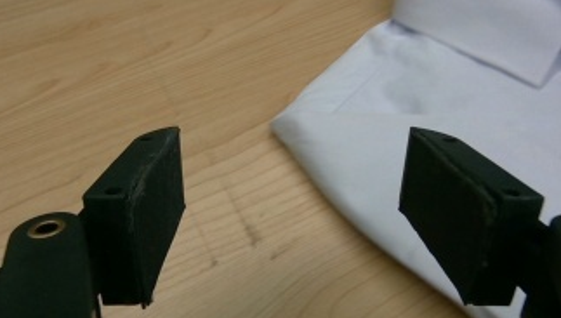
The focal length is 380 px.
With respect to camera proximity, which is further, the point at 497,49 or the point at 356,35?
the point at 356,35

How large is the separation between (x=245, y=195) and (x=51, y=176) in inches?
4.36

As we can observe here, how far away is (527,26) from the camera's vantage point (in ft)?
0.80

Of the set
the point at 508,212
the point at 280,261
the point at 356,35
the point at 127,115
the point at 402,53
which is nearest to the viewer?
the point at 508,212

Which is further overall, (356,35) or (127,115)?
(356,35)

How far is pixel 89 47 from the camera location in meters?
0.28

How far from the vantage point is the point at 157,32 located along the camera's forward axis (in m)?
0.29

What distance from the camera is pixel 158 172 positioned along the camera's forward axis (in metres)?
0.09

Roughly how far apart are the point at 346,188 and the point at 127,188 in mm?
124

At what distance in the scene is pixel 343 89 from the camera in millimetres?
240

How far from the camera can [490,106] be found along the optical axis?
23.0 cm

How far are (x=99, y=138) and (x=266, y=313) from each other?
143mm

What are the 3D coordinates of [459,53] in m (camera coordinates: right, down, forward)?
(0.120, -0.071, 0.256)

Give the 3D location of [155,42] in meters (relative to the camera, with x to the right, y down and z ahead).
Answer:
(-0.096, -0.089, 0.284)

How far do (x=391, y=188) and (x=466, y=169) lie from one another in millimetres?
101

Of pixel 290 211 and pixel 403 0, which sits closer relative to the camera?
pixel 290 211

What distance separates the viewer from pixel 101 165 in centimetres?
21.0

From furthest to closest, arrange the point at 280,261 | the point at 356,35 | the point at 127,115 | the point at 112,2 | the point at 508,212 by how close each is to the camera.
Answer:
the point at 112,2
the point at 356,35
the point at 127,115
the point at 280,261
the point at 508,212

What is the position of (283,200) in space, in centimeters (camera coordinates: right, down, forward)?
(0.2, 2.1, 19.5)

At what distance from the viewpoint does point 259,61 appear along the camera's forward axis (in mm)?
267

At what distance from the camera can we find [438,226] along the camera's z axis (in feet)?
0.30

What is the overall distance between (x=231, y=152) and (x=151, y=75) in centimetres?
9.2

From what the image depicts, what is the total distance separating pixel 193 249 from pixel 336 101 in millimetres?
121
